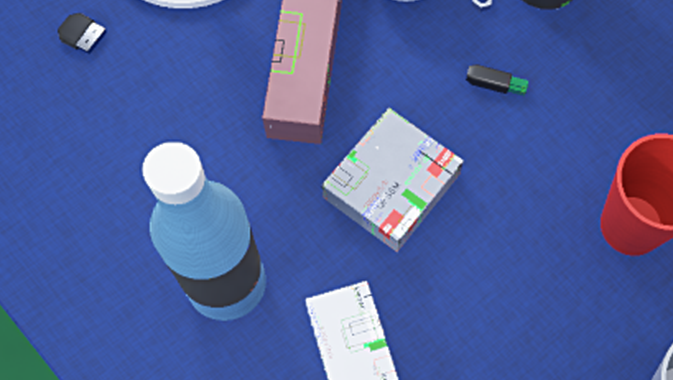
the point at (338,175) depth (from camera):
75.6 centimetres
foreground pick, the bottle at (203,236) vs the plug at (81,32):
the bottle
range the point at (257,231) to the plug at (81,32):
22.4 centimetres
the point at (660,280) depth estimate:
74.9 centimetres
